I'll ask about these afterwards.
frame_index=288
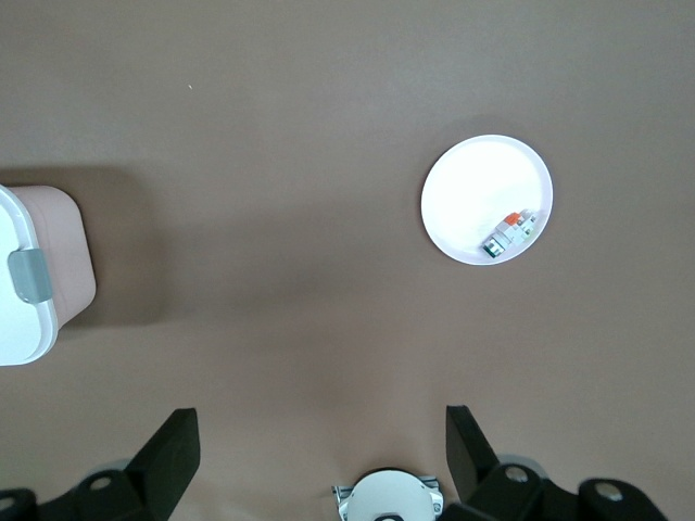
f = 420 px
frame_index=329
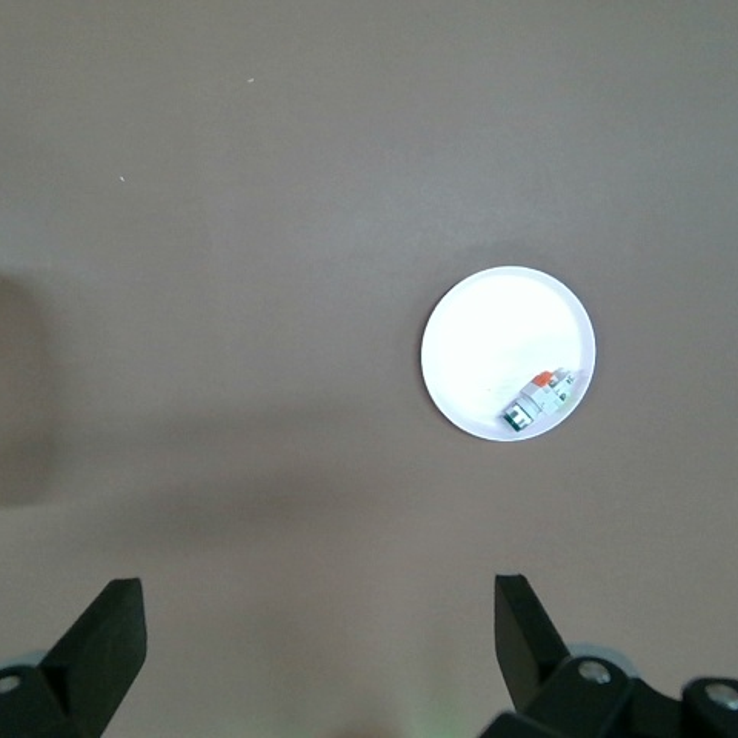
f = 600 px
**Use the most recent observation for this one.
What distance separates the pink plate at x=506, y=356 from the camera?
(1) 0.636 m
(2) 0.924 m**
(1)

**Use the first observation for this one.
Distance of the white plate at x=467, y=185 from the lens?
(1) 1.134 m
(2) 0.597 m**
(2)

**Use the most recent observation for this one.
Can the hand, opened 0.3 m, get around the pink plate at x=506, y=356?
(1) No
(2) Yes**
(2)

